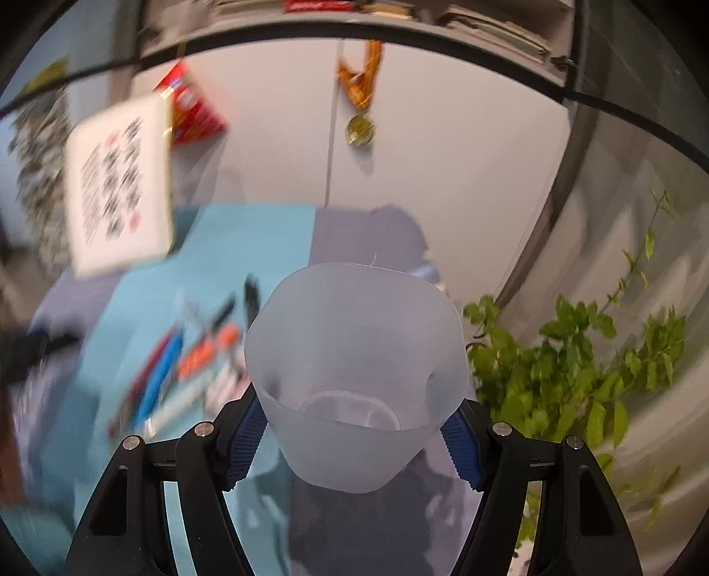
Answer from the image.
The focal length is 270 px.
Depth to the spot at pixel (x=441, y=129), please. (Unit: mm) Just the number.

453

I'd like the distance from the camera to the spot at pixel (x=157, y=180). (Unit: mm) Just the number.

255

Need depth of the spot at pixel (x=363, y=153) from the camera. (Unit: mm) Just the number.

506

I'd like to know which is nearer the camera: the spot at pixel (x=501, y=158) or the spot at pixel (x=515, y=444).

spot at pixel (x=515, y=444)

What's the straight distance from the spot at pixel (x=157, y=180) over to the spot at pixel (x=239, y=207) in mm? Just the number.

160

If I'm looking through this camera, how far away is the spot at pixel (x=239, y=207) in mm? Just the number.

403

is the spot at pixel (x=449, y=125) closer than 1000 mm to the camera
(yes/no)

yes

